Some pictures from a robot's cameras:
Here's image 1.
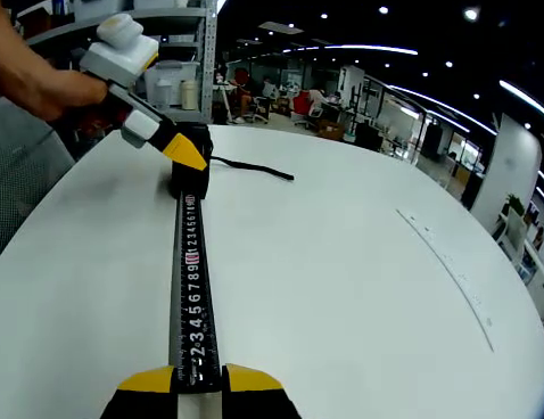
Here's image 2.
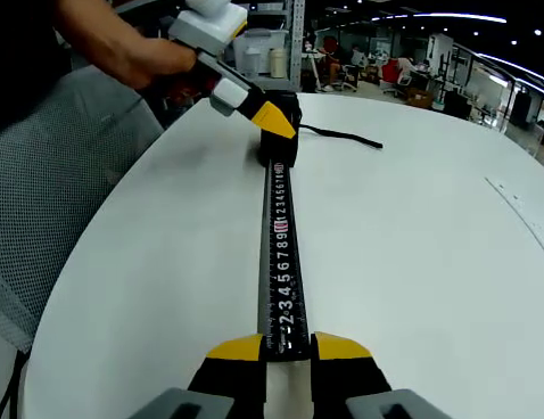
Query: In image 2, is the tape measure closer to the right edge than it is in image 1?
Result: Yes
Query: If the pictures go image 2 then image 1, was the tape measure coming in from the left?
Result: No
